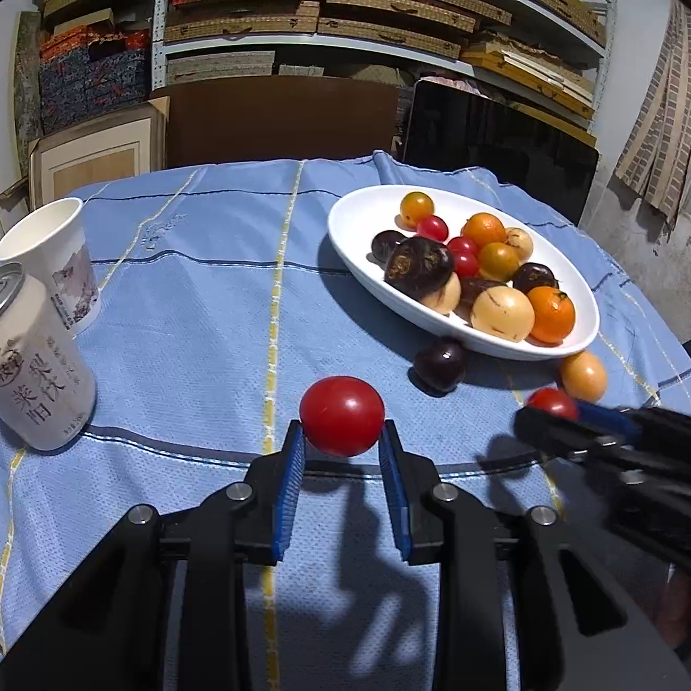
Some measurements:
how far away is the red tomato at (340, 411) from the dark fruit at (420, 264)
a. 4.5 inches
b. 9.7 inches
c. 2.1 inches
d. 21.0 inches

a

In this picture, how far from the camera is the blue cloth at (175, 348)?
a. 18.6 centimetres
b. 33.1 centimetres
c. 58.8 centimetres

a

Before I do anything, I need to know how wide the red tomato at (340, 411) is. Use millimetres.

30 millimetres

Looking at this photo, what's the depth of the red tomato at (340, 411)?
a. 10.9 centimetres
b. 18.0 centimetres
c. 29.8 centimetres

a

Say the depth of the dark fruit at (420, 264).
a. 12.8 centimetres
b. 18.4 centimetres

b

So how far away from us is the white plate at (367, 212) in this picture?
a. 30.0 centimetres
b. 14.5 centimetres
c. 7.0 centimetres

a

